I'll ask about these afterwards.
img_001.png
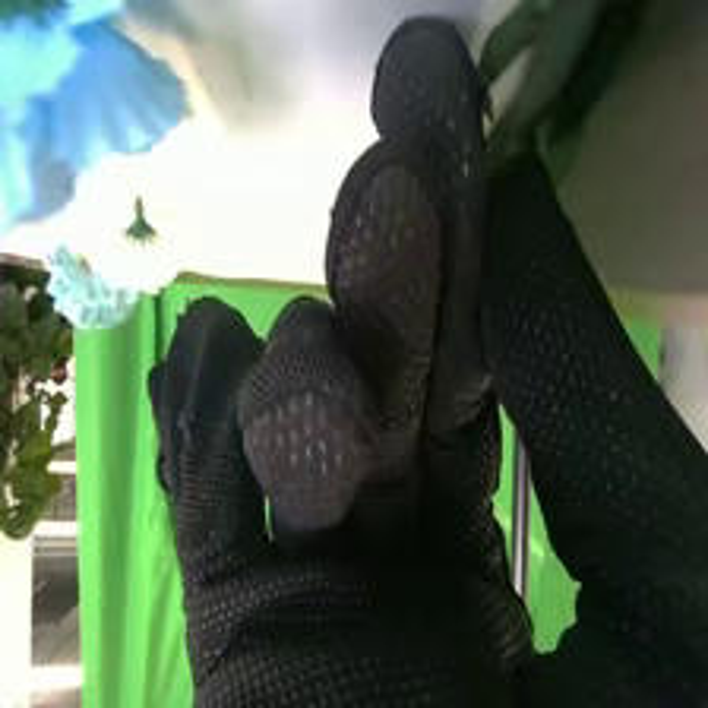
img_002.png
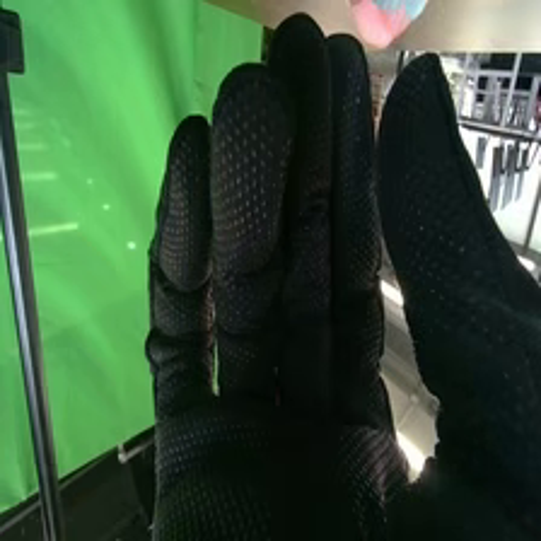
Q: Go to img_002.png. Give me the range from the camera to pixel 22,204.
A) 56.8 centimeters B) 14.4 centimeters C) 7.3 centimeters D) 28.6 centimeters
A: D) 28.6 centimeters
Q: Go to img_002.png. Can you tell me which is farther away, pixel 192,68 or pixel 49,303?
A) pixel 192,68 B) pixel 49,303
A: A) pixel 192,68
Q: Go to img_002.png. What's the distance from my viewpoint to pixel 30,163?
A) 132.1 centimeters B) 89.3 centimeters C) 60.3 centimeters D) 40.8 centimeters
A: B) 89.3 centimeters
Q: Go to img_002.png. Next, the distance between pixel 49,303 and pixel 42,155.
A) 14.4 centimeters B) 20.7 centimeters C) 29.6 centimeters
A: C) 29.6 centimeters
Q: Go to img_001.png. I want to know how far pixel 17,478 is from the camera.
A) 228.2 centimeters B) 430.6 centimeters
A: A) 228.2 centimeters
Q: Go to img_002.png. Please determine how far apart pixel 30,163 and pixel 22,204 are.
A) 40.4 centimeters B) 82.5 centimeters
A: B) 82.5 centimeters
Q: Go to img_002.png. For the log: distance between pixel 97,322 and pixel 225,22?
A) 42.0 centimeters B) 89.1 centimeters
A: B) 89.1 centimeters
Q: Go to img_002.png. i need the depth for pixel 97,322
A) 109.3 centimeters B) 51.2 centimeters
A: A) 109.3 centimeters
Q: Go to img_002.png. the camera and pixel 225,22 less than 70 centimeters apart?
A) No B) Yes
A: A) No
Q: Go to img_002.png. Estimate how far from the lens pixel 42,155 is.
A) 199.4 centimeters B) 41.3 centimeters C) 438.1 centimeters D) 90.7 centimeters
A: D) 90.7 centimeters
